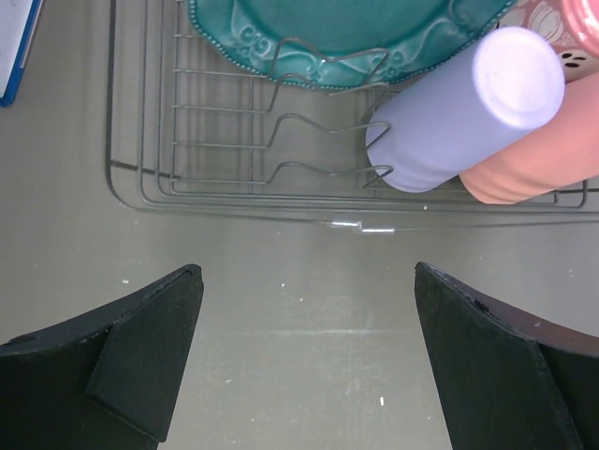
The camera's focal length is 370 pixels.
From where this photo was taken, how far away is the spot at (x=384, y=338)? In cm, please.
About 34.0 cm.

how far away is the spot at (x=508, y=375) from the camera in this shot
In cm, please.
It's 7.8 cm away.

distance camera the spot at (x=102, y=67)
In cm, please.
30.3 cm.

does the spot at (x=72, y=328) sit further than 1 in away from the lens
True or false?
true

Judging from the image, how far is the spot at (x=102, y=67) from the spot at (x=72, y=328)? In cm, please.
Just about 29.3 cm.

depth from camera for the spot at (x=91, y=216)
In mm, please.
I'd estimate 296 mm.

